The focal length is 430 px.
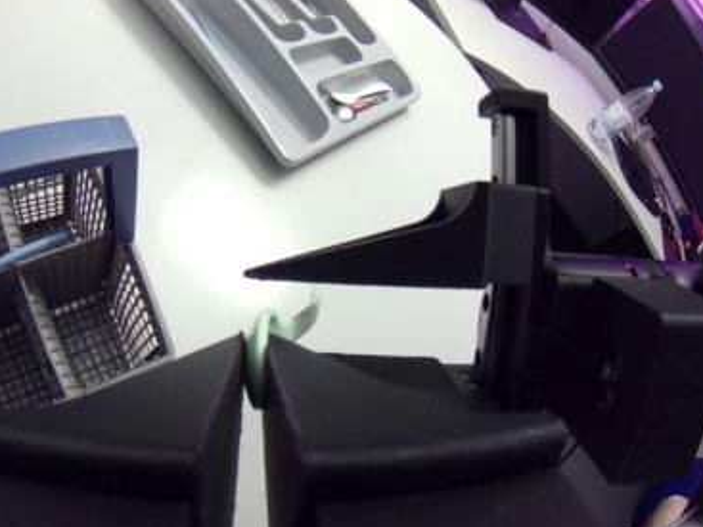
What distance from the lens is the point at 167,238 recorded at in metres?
0.336

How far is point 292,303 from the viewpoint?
38.1 cm

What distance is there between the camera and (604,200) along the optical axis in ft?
6.776

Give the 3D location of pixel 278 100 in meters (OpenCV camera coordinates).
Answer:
(-0.077, -0.183, 0.458)

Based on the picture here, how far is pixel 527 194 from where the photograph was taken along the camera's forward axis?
0.409 ft

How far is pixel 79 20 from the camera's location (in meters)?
0.354

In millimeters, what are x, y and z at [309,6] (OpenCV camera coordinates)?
(-46, -380, 564)

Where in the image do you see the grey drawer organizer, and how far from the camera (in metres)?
(213, 10), 0.445 metres

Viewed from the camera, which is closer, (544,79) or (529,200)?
(529,200)

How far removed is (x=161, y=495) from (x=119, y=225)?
173mm

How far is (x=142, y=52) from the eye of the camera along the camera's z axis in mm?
386

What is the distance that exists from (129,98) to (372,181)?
0.924 feet

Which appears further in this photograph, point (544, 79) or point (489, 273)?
point (544, 79)

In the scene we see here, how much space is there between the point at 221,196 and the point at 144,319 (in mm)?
170

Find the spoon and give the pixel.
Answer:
(284, 324)

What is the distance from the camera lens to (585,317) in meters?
0.120

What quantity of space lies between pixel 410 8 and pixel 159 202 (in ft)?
2.277

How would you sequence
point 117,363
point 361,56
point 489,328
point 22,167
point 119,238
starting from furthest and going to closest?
point 361,56 → point 117,363 → point 119,238 → point 489,328 → point 22,167

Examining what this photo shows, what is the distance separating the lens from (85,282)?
23.3cm
